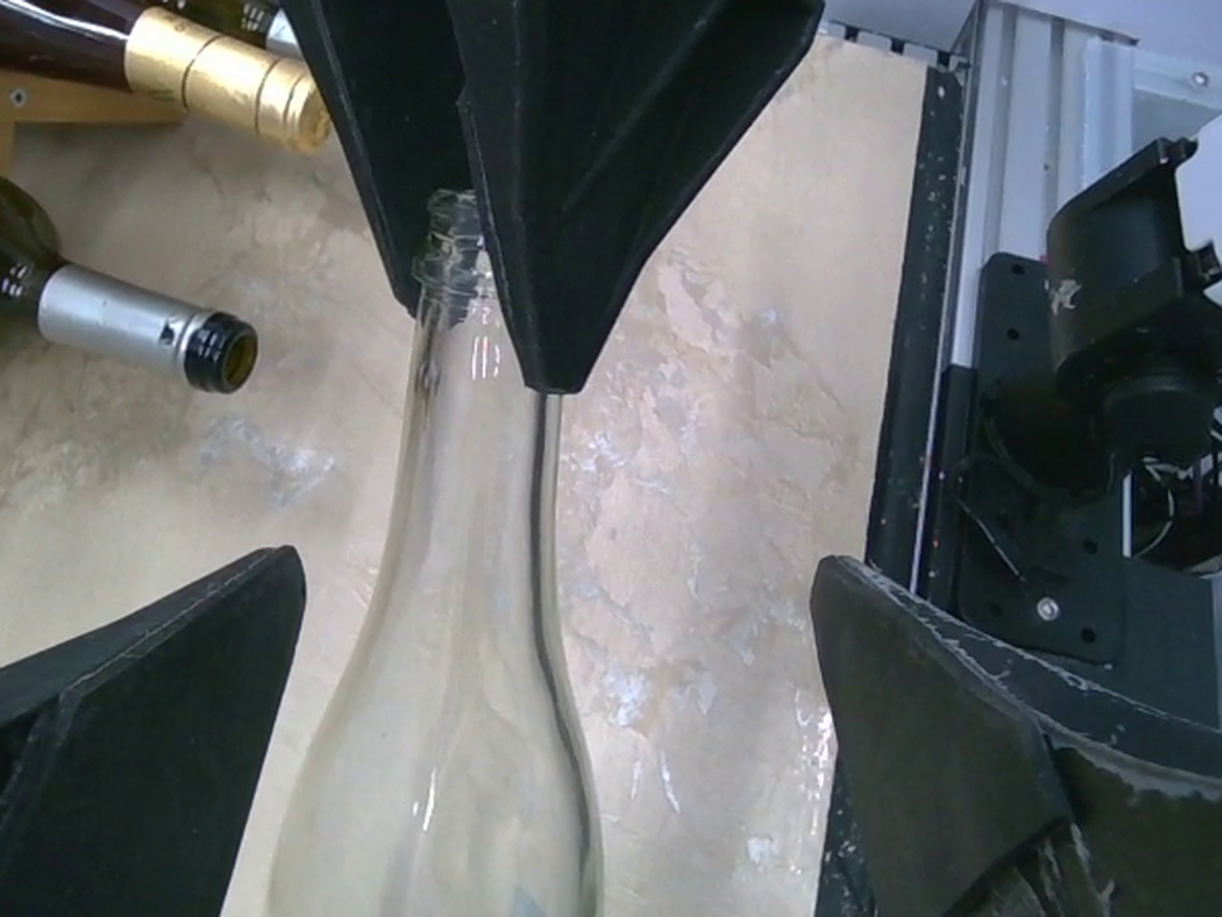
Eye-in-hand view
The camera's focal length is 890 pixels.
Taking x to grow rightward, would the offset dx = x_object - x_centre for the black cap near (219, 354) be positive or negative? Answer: negative
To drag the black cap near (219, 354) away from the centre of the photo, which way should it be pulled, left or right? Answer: left
